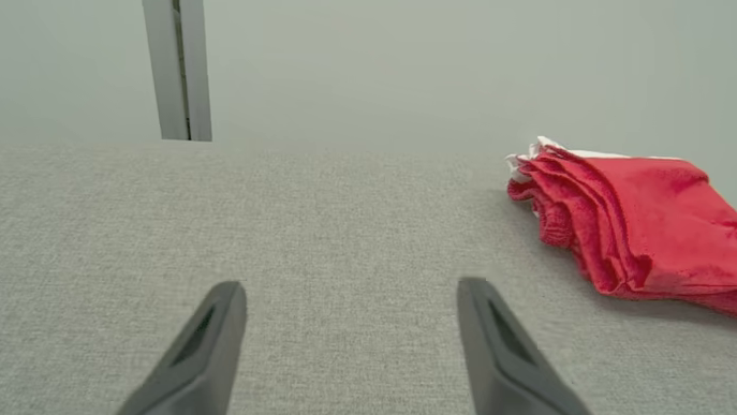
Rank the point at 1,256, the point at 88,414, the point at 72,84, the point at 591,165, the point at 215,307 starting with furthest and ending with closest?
the point at 72,84, the point at 591,165, the point at 1,256, the point at 88,414, the point at 215,307

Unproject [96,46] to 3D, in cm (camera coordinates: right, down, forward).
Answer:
(-37.5, -22.2, 72.3)

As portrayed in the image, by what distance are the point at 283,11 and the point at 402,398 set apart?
2.005 ft

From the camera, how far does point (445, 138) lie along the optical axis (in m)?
0.821

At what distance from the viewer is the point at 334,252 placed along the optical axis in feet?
1.072

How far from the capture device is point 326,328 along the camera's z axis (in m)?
0.267

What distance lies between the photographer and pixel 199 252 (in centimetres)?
30.9

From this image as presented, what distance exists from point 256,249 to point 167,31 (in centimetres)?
52.4

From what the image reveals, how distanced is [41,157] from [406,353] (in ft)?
1.116

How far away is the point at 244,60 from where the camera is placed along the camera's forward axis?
749mm

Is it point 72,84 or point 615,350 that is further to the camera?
point 72,84

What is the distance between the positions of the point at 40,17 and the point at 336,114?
16.61 inches

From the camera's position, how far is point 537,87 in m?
0.799

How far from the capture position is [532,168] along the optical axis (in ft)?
1.260

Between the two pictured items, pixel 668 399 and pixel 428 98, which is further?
pixel 428 98

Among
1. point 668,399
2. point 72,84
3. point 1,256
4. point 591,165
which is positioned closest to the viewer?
point 668,399

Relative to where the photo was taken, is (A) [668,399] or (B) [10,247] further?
(B) [10,247]

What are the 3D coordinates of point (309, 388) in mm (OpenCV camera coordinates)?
(-27, 83, 235)

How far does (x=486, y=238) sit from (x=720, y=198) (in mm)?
188

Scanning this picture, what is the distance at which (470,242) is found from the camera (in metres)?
0.358

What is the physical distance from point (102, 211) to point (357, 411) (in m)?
0.220

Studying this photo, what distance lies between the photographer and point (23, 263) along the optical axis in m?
0.282

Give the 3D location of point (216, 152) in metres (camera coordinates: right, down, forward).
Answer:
(-0.131, -0.047, 0.455)
